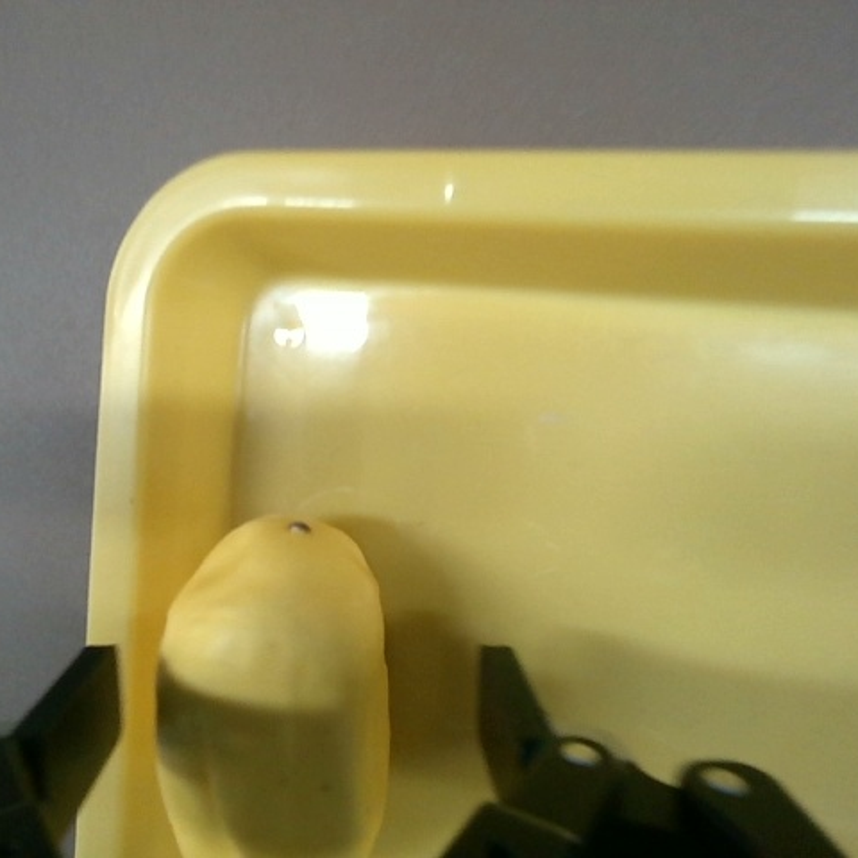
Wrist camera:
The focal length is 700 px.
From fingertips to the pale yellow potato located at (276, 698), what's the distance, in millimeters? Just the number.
11

